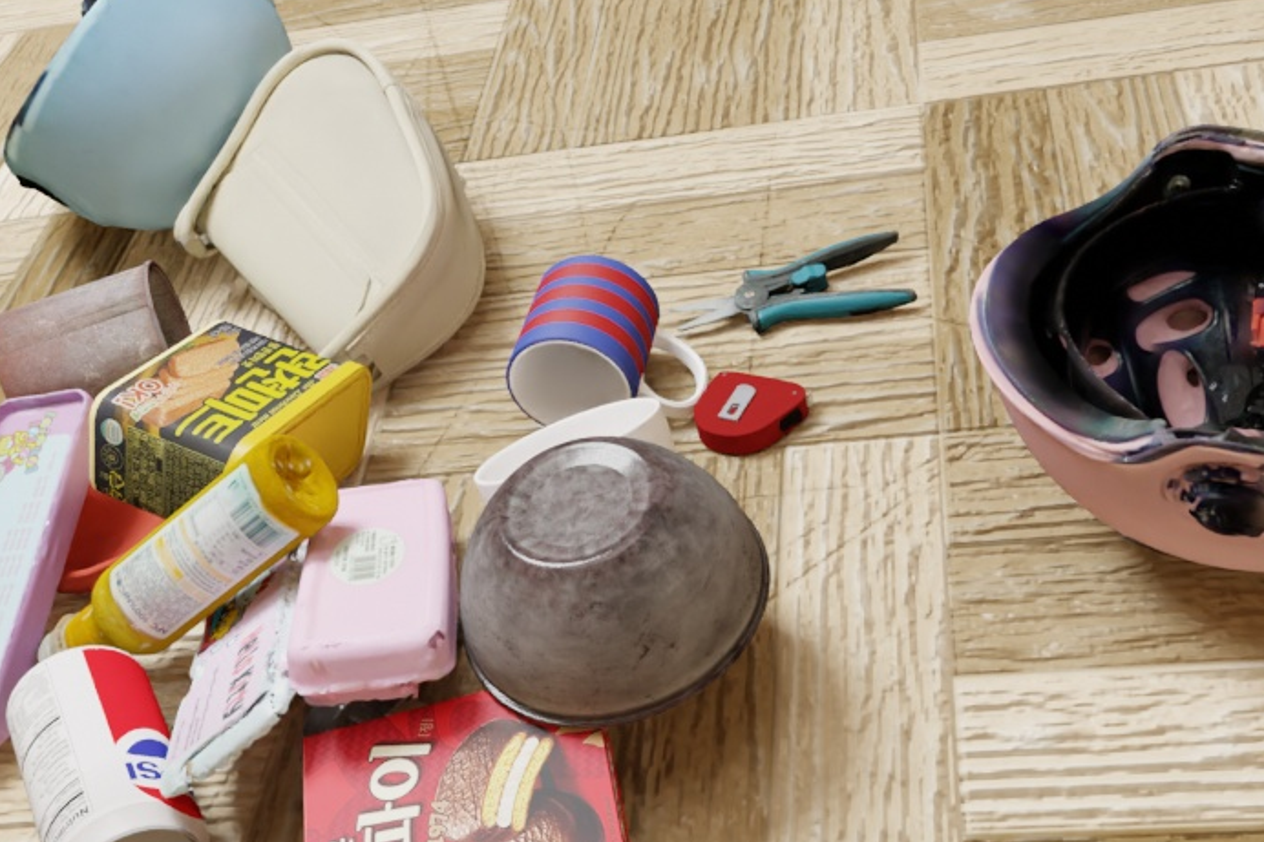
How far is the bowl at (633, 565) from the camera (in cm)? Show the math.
Edge pixels: (459, 582), (770, 582)
Real span ≈ 13.9 cm
Apparent span = 770 - 459 = 311 px
Focal length ≈ 1680 px
Distance = focal length × real span / apparent span = 1680 × 13.9 / 311 = 75.1 cm
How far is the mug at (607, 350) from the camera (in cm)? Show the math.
Edge pixels: (505, 372), (707, 373)
Real span ≈ 11.7 cm
Apparent span = √((707 - 505)² + (373 - 372)²) = 202 px
Distance = focal length × real span / apparent span = 1680 × 11.7 / 202 = 97.3 cm
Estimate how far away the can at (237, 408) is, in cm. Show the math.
Edge pixels: (92, 439), (372, 383)
Real span ≈ 16.0 cm
Apparent span = √((372 - 92)² + (439 - 383)²) = 286 px
Distance = focal length × real span / apparent span = 1680 × 16.0 / 286 = 94.0 cm
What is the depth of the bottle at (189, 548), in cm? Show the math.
Edge pixels: (43, 658), (303, 442)
Real span ≈ 17.2 cm
Apparent span = √((303 - 43)² + (658 - 442)²) = 338 px
Distance = focal length × real span / apparent span = 1680 × 17.2 / 338 = 85.5 cm
